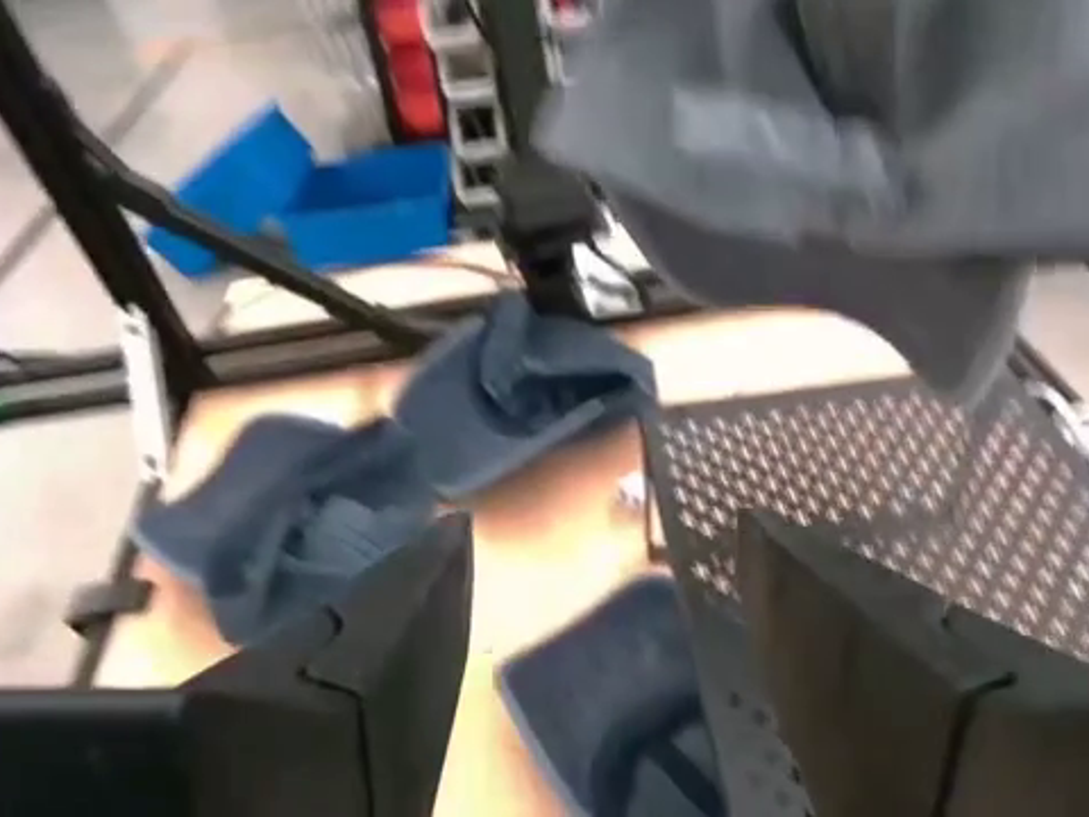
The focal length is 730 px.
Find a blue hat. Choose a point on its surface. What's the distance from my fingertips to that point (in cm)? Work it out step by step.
Where the fingertips would meet: pixel (603, 538), depth: about 10.9 cm
Blue hat: pixel (314, 498), depth: about 57.0 cm
Ahead = object depth - fingertip depth = 57.0 - 10.9 = 46.1 cm
Right of the fingertips: about -18.1 cm
Down from the fingertips: about 4.7 cm
Total distance = sqrt(ahead^2 + right^2 + down^2) = sqrt(46.1^2 + (-18.1)^2 + 4.7^2) = 49.7 cm
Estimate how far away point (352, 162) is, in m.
2.487
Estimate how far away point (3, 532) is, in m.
1.811
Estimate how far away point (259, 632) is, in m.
0.504
